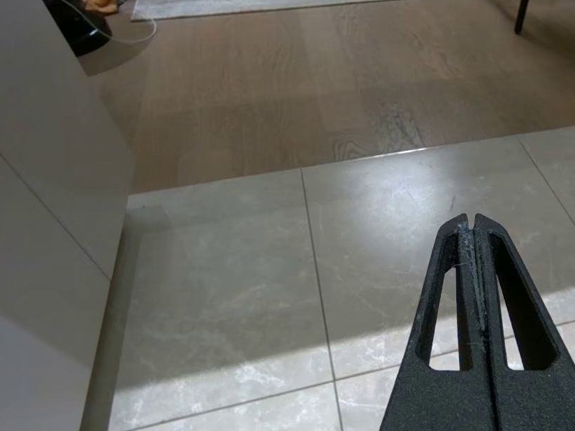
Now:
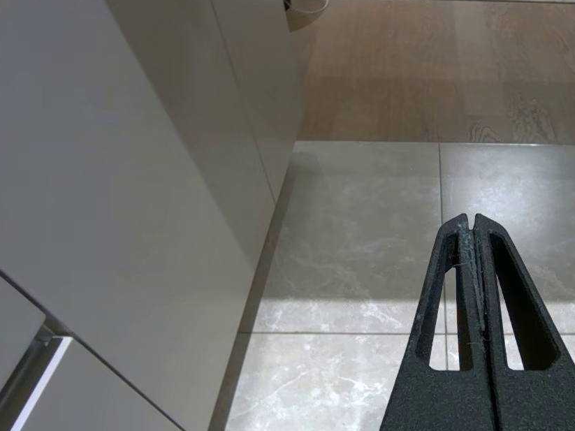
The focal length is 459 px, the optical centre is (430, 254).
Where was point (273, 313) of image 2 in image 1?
[131, 406]
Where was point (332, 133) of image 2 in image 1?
[178, 178]
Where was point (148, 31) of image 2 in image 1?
out of view
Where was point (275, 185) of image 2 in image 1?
[104, 258]
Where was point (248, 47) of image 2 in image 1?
[14, 110]
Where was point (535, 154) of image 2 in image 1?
[404, 162]
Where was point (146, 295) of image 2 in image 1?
out of view
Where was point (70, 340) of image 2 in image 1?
out of view
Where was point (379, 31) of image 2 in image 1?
[219, 53]
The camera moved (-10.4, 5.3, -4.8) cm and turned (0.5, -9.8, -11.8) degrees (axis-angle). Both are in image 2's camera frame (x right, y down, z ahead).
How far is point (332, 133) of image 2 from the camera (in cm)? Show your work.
In image 1: (178, 178)
Lens distortion: small
Without the rotation = (178, 178) rotated by (-0.5, 9.8, 11.8) degrees = (290, 149)
Disparity in x = 290 - 332 = -42 px
Pixels from centre = 290 - 430 = -140 px
Depth = (focal length · move right - pixels from centre · move ahead) / disparity = (459 · (-10.4) - (-140) · (-4.8)) / (-42) = (-4773.6 - 672) / (-42) = -5445.6 / (-42) = 129.7 cm
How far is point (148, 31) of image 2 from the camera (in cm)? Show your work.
In image 1: out of view, so can't triangulate
Depth ≈ 49.7 cm
